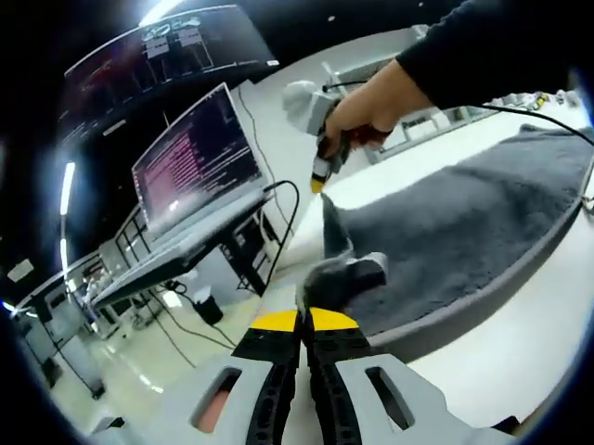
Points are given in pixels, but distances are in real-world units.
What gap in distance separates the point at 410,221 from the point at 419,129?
257.1 centimetres

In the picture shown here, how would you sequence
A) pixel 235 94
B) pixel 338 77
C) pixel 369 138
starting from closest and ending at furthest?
pixel 369 138, pixel 338 77, pixel 235 94

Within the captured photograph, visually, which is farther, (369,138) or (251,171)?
(251,171)

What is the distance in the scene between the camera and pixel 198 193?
35.3 cm

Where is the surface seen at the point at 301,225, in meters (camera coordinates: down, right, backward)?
(0.009, 0.003, -0.542)

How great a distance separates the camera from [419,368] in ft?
0.245

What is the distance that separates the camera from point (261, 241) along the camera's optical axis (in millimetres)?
2605

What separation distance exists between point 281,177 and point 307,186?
386 millimetres

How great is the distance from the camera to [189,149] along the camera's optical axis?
1.127 feet

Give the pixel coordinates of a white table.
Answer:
(520, 324)

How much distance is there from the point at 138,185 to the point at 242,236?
192.2cm

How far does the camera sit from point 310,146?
259.8 cm

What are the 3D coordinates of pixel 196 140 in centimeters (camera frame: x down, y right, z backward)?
(-16.6, -21.0, -33.8)

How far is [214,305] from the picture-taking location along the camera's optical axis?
177.0cm

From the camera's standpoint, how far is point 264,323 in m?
0.094

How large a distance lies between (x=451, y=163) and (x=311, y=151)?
2.408 m

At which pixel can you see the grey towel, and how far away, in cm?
[455,222], 16.5 cm

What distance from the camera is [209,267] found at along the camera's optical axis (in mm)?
1853

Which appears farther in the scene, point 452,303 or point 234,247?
point 234,247
